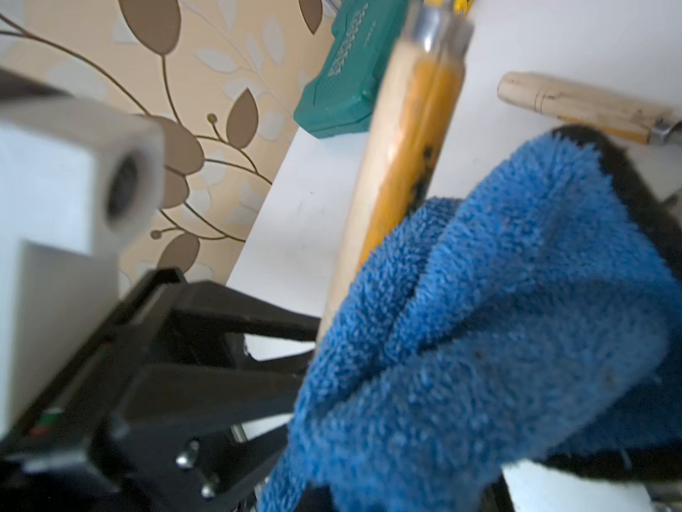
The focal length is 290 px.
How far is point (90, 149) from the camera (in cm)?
6.4
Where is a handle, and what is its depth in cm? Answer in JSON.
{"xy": [626, 118], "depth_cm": 19.7}
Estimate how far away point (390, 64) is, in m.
0.07
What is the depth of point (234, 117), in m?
0.58
